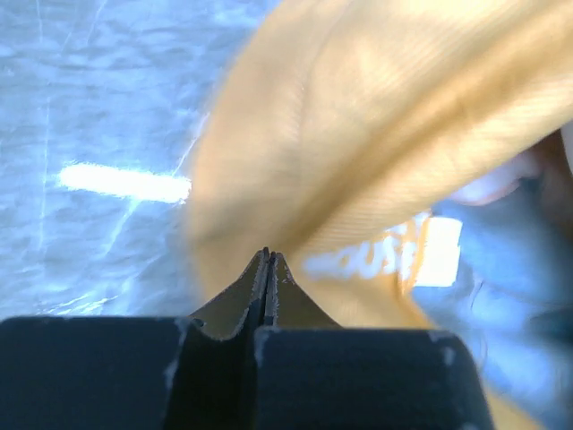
How much more depth does the spot at [358, 134] have than pixel [55, 391] (centimetres)? Leave out the unit. 17.8
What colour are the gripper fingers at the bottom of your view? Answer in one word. Black
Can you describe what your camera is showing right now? A dark gripper points towards a draped yellow-orange fabric with white lettering, with a scratched, shiny grey-blue surface on the left and some blue material on the right.
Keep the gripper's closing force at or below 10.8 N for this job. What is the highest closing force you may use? You may use up to 10.8 N.
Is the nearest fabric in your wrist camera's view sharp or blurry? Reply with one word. Blurry
Range to pixel [396, 33] (centimetres)? Leave out the unit. 19.2
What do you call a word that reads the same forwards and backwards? A palindrome
